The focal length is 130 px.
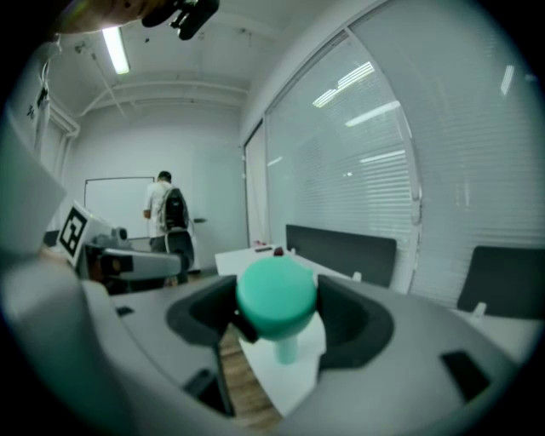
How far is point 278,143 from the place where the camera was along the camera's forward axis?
1.19 meters

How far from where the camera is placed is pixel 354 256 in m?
0.57

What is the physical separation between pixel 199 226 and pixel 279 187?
1.62 m

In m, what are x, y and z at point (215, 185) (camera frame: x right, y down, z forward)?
(-1.055, -0.512, 2.118)

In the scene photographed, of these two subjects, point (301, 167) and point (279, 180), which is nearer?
point (301, 167)

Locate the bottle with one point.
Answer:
[288,348]

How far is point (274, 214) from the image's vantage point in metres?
1.33

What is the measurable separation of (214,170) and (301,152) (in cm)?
178.0

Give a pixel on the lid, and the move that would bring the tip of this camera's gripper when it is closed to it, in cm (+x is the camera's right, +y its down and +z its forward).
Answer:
[275,296], offset (0.7, -0.2, -3.5)

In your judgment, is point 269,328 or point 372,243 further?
point 372,243

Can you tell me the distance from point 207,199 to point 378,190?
2.29m

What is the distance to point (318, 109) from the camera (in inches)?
28.23

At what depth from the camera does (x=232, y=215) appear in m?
2.22

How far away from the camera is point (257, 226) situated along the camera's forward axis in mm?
2669

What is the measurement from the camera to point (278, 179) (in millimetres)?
1240

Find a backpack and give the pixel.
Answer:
(173, 222)

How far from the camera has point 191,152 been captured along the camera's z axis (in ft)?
6.61

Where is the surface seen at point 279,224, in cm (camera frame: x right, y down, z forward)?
(4.1, 10.1, 125.8)

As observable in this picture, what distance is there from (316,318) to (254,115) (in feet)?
8.13
